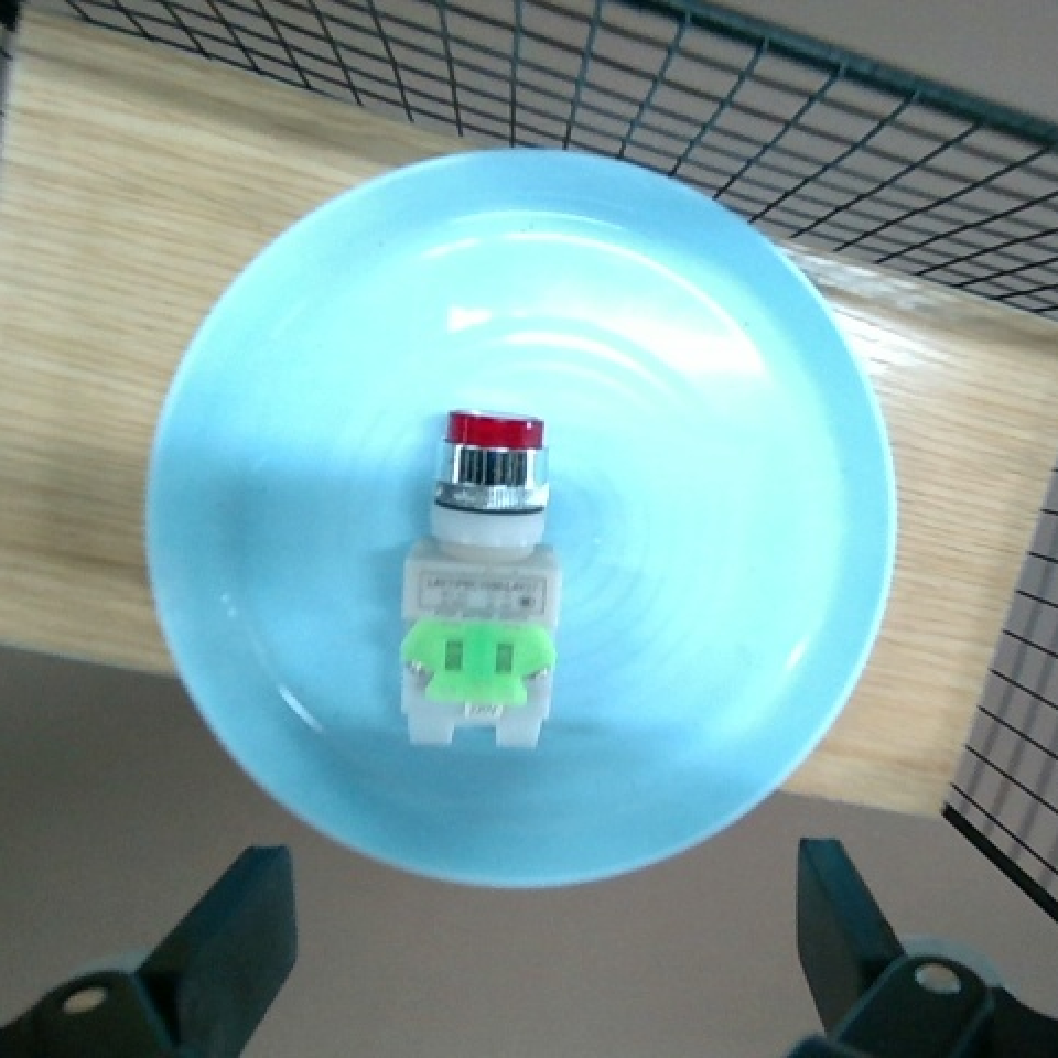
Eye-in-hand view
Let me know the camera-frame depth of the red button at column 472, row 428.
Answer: 8.1 in.
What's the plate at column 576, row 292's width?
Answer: 7.5 in.
